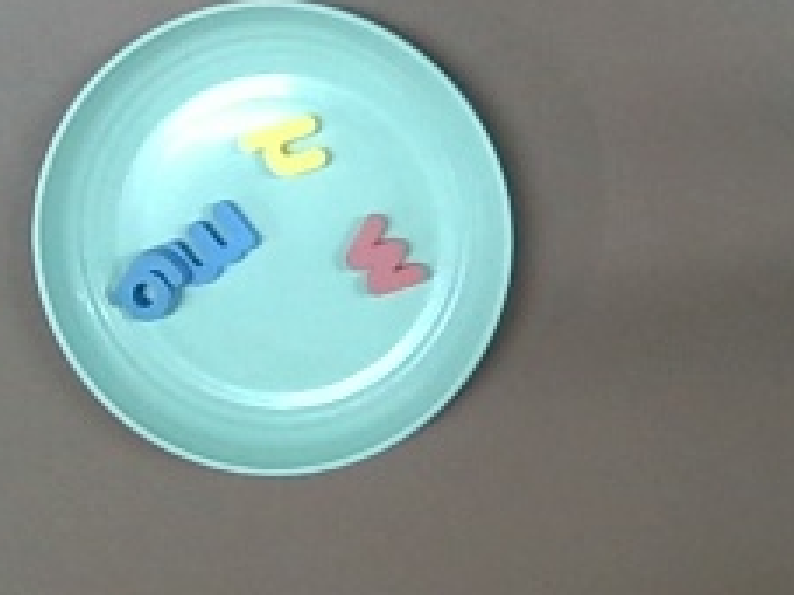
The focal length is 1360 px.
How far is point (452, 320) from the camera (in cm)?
57.5
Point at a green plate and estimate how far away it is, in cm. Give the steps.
Location: (236, 295)
Edge pixels: (36, 238), (512, 238)
Apparent size = 512 − 36 = 476 px
Actual size ≈ 20.0 cm
Depth = focal length × actual size / apparent size = 1360 × 20.0 / 476 = 57.1 cm
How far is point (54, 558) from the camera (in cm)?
60.4
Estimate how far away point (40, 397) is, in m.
0.60
